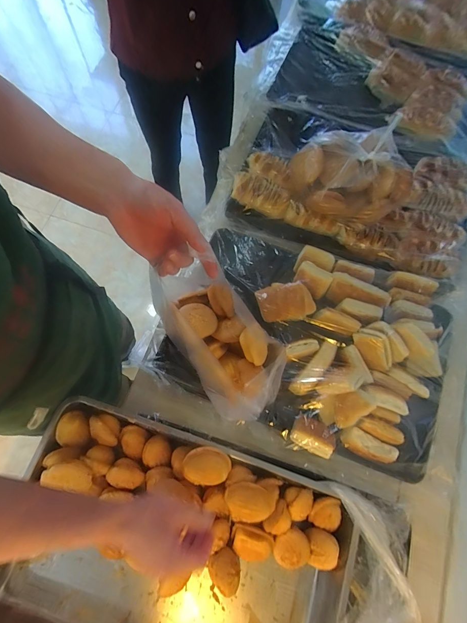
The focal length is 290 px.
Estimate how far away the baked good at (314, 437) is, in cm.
57.3
